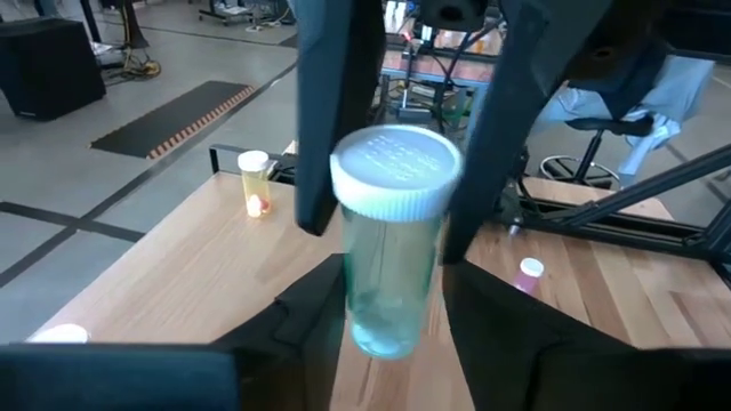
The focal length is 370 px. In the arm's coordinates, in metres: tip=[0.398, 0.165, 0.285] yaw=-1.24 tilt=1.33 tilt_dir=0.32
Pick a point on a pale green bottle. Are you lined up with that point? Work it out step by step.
Pale green bottle: at (393, 239)
Going straight down, the gripper lands at: (402, 273)
Gap right in the image ≈ -0.005 m
Gap up in the image ≈ -0.015 m, after correcting for the viewing angle (in raw pixels, the point is above the landing spot)
Image right, in the arm's axes = (cos(yaw), sin(yaw)) = (cos(-1.24), sin(-1.24)) = (0.325, -0.946)
Image up, in the arm's axes = (-sin(yaw), cos(yaw)) = (0.946, 0.325)
Move = gap right × image right + gap up × image up = -0.005 × (0.325, -0.946) + (-0.015) × (0.946, 0.325) = (-0.016, 0.000) m
New position = tip + move = (0.398, 0.165) + (-0.016, 0.000) = (0.382, 0.165) m
Length of the move = √((-0.016)² + 0.000²) = 0.016 m
Lined up (within 0.02 m)? 0.016 < 0.02, so yes
